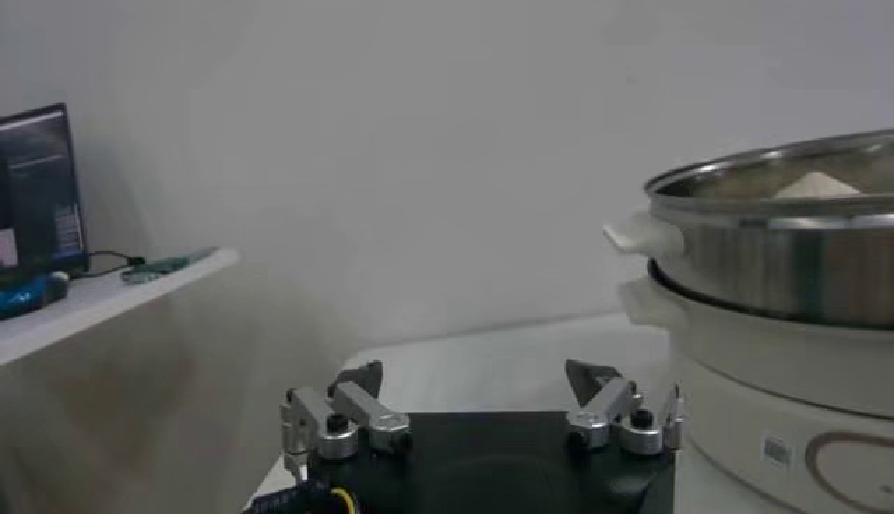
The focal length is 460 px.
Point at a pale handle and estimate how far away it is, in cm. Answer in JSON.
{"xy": [647, 236], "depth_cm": 33.7}
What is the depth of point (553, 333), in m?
0.670
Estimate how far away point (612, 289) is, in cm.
69.2
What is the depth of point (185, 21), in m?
0.671
